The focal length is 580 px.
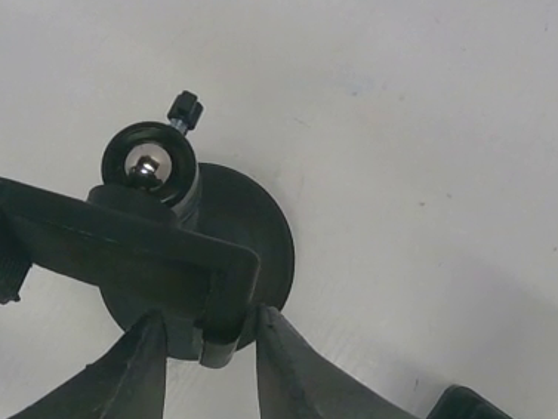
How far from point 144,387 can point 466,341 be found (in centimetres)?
26.8

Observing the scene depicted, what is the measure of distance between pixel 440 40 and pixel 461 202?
0.339 ft

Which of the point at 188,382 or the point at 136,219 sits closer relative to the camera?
the point at 136,219

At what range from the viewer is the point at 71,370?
31.2 centimetres

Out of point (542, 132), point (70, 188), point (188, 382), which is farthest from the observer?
point (542, 132)

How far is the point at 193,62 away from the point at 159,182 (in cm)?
22.5

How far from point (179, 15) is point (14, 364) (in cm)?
23.8

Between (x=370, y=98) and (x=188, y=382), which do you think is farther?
(x=370, y=98)

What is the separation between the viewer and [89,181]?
0.341 meters

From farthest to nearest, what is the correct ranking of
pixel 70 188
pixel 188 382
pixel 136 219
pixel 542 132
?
pixel 542 132 > pixel 70 188 > pixel 188 382 > pixel 136 219

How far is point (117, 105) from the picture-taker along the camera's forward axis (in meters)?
0.355

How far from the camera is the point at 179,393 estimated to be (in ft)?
1.022

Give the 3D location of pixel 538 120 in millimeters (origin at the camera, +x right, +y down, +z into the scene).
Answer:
(153, -52, 365)

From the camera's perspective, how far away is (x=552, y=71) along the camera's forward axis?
1.226 ft

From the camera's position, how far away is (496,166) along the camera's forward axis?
1.169 feet

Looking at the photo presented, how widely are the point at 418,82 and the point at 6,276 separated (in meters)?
0.285

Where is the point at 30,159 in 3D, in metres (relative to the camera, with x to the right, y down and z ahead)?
(-0.153, -0.031, 0.343)

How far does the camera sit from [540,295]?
13.29 inches

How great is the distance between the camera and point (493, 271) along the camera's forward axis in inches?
13.37

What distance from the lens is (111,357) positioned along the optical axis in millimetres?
105

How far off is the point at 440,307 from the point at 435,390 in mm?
46

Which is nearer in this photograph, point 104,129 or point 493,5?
point 104,129

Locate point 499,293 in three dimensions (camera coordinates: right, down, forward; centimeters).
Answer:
(12.3, 4.8, 33.6)
